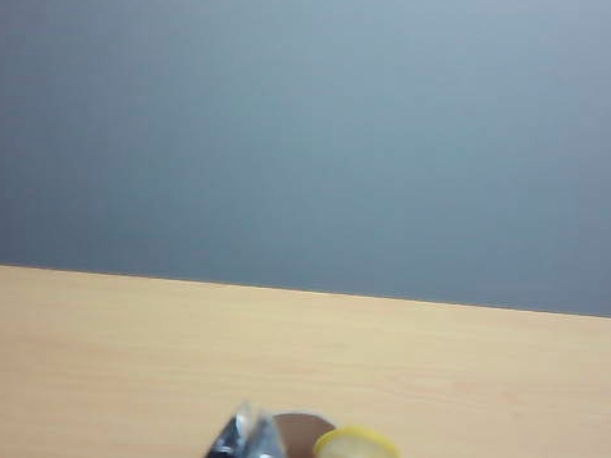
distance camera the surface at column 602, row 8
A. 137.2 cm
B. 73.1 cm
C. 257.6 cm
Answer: B
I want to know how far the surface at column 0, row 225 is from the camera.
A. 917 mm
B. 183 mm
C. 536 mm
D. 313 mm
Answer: A
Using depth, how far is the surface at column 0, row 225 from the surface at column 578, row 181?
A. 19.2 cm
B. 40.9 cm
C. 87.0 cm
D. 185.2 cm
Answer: C
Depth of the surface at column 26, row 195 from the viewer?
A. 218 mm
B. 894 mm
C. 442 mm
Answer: B
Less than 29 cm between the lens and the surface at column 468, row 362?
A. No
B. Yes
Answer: A
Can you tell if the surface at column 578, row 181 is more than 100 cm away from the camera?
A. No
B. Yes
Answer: A
